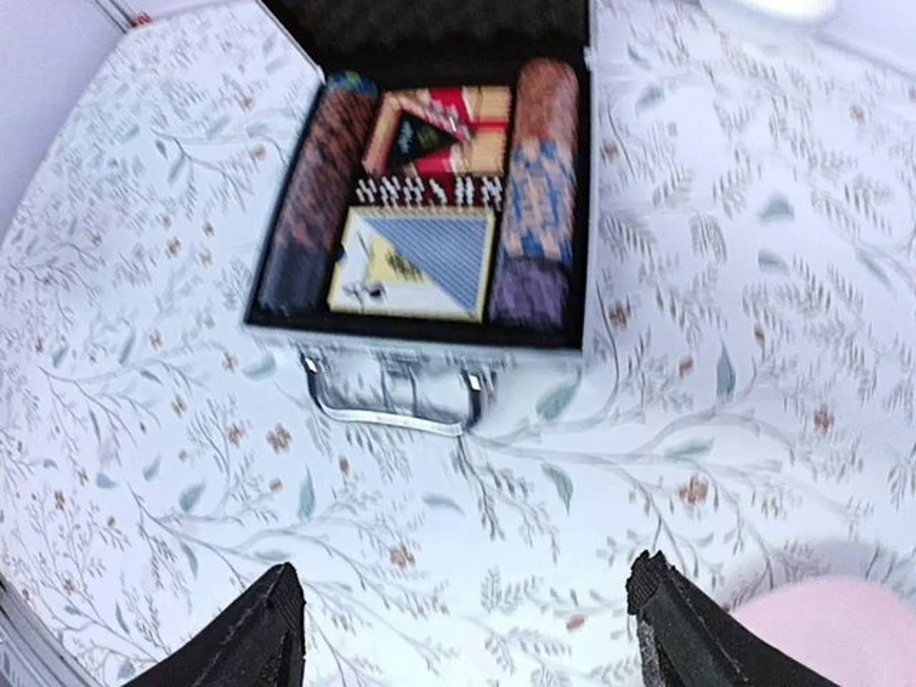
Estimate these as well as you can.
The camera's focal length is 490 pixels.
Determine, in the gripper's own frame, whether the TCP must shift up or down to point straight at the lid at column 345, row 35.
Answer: up
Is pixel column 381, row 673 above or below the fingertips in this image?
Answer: Below.
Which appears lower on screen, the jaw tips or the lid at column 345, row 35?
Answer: The jaw tips.
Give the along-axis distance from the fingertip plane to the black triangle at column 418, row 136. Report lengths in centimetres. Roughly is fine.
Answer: 26
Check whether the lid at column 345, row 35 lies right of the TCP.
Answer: No.
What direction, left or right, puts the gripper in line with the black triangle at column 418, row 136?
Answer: left
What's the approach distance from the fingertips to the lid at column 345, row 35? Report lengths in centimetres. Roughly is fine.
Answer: 27
